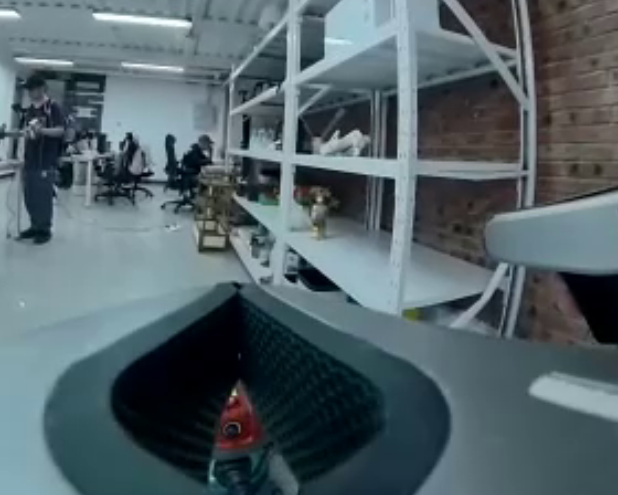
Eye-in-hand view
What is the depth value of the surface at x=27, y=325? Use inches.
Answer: 57.7 inches
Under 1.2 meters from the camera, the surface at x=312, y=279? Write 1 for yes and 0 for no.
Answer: 0
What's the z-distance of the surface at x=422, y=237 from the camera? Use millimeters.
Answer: 1819 millimeters
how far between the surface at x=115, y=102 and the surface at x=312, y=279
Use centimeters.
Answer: 478.8 centimeters
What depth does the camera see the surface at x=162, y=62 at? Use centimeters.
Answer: 429.9 centimeters
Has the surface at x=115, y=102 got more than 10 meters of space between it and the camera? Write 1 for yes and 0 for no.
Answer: 0
